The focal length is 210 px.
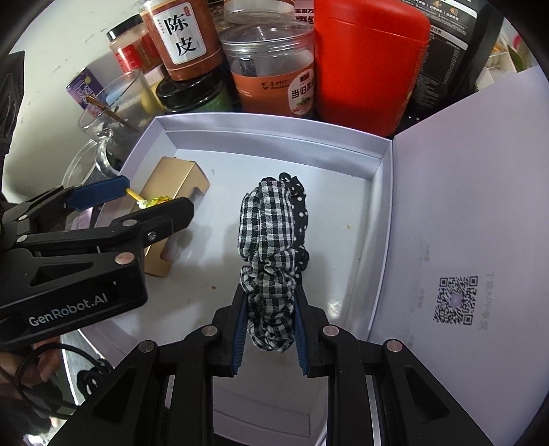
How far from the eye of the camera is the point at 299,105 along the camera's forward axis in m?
0.18

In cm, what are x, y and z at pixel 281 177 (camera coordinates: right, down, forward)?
(0.9, -4.4, 16.1)

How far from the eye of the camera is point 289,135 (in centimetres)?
15.9

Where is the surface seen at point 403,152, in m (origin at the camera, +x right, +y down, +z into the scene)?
(0.087, -0.053, 0.110)

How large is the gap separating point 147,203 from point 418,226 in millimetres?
174

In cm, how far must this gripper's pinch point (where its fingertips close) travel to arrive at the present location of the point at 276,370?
6.9

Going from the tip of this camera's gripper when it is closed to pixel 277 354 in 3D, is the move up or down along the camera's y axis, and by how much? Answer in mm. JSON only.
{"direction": "down", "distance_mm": 55}

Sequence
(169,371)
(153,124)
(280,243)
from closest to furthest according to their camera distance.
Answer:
(169,371)
(280,243)
(153,124)

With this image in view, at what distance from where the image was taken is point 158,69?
8.35 inches

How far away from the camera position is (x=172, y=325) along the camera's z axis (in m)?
0.16

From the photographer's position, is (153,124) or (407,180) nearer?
(407,180)

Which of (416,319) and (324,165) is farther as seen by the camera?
(324,165)

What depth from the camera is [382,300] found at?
9.3 centimetres

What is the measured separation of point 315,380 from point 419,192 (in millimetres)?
148

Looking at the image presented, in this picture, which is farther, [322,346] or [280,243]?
[280,243]

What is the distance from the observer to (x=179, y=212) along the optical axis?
0.363 ft

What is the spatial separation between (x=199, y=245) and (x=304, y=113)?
0.17 m

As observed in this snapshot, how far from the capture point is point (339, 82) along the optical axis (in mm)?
142

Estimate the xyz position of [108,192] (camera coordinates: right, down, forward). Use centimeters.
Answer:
(-13.1, -3.4, 13.1)

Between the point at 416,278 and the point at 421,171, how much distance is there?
0.06 meters

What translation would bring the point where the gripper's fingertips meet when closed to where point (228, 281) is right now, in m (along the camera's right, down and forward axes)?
(-0.035, 0.002, 0.036)

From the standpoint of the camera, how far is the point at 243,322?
0.09 metres

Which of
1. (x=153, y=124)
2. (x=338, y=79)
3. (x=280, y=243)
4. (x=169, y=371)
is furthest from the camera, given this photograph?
(x=153, y=124)

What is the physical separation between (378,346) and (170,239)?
0.17m

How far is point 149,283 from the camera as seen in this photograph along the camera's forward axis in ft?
0.57

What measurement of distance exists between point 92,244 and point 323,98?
0.21 meters

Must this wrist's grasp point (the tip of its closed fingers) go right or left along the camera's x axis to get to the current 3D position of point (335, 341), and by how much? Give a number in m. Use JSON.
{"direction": "right", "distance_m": 0.023}
